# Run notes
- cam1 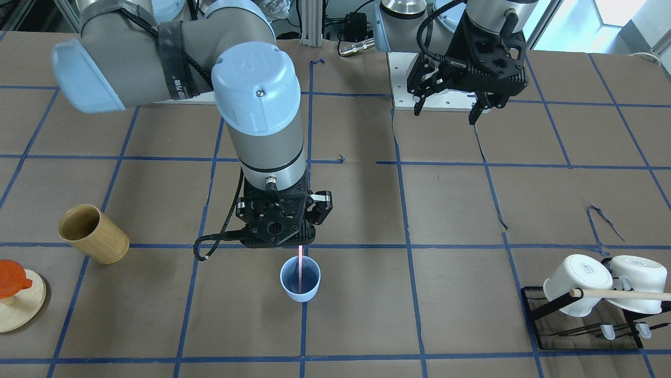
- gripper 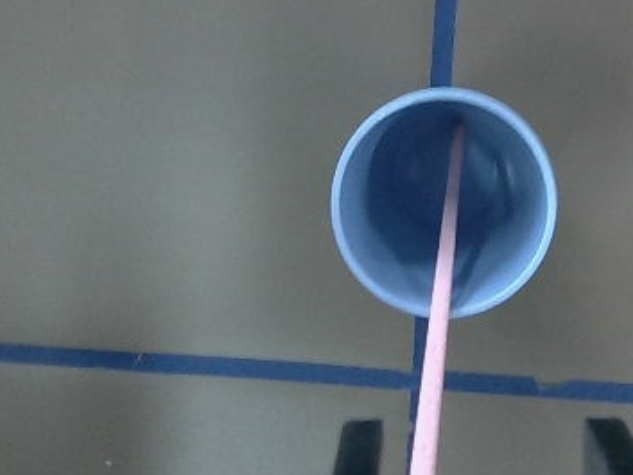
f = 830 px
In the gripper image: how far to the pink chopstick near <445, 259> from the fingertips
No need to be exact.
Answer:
That's about 16 cm.
